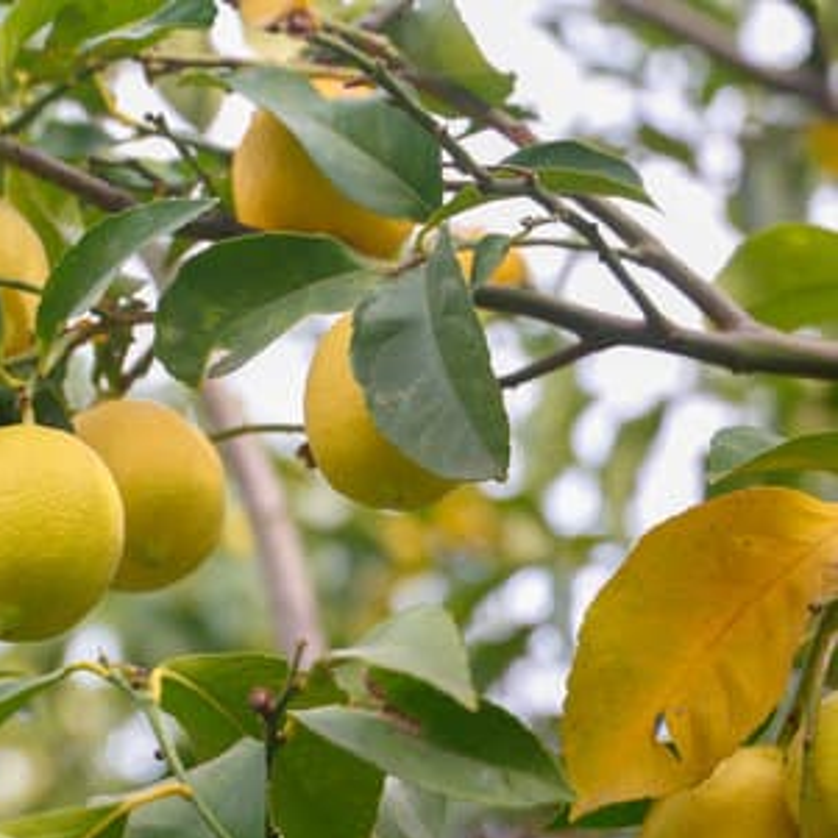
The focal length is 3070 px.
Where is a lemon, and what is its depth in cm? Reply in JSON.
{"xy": [23, 535], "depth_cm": 97.0}
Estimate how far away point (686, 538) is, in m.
1.030
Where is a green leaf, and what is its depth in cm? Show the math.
Pixel: (446, 747)
Edge pixels: (293, 714), (563, 780)
Size in the image = √((563 - 293)² + (780 - 714)²) = 278 px
Physical size ≈ 8.3 cm
Depth = focal length × physical size / size in the image = 3070 × 8.3 / 278 = 91.7 cm
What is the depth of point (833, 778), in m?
1.003
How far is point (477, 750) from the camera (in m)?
0.924
